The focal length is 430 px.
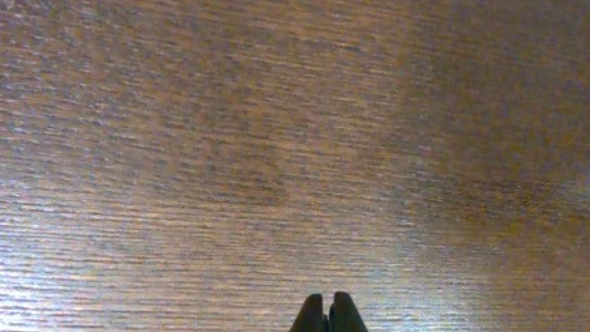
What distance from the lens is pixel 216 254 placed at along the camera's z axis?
0.401 feet

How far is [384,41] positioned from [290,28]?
0.084 ft

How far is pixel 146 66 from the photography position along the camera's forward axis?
11.3 centimetres

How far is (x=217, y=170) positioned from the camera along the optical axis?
0.118 metres

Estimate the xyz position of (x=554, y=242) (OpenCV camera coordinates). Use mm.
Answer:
(82, 24, 127)

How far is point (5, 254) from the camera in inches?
4.71

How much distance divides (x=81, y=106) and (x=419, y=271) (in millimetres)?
105

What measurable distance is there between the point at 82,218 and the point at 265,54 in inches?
2.60

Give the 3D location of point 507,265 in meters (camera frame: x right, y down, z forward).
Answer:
(0.067, 0.031, 0.127)

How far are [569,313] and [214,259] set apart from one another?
11.6 cm

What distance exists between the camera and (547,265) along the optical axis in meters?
0.128

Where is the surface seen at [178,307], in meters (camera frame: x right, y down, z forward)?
(-0.033, 0.041, 0.125)

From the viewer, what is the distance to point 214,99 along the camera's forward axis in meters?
0.115

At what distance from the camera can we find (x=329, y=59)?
0.114 meters

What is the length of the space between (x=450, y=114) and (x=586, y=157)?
0.047m

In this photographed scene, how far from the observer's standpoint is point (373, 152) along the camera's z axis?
4.69 inches

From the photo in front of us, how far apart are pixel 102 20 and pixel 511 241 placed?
13.1 cm

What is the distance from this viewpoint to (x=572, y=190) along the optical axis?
0.124 m
